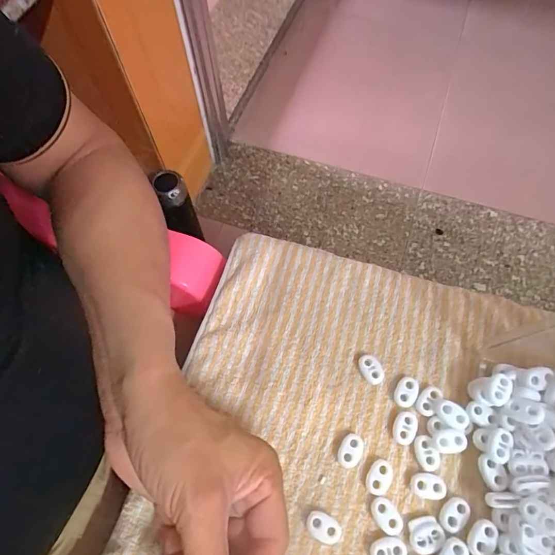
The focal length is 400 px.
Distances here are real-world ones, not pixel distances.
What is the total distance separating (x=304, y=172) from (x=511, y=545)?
89.2 cm

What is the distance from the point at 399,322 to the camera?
31.9cm

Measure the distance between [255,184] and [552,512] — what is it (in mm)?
881

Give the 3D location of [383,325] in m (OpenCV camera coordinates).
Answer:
(0.085, 0.039, 0.319)

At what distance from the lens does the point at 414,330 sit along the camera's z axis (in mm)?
316

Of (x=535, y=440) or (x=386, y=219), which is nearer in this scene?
(x=535, y=440)

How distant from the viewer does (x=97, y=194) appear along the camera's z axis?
30.7 centimetres

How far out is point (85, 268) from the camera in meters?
0.281

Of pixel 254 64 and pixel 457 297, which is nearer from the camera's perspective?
pixel 457 297

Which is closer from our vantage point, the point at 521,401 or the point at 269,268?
the point at 521,401

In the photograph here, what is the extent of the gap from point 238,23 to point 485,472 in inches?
50.25

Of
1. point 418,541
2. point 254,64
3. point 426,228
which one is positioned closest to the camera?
point 418,541

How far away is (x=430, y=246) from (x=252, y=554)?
845mm

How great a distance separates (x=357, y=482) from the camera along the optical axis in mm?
270

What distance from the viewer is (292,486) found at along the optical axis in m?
0.271

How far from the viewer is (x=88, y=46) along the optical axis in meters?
0.556

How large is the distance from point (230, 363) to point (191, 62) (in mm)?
645

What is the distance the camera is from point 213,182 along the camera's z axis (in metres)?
1.014

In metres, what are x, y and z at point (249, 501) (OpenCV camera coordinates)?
(-0.016, 0.128, 0.228)

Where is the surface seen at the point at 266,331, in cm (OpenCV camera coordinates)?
(-0.8, 4.3, 31.8)

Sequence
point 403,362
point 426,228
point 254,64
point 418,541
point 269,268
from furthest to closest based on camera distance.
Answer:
point 254,64
point 426,228
point 269,268
point 403,362
point 418,541

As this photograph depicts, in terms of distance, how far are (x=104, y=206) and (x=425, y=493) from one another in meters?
0.304

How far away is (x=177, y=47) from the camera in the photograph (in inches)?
27.10
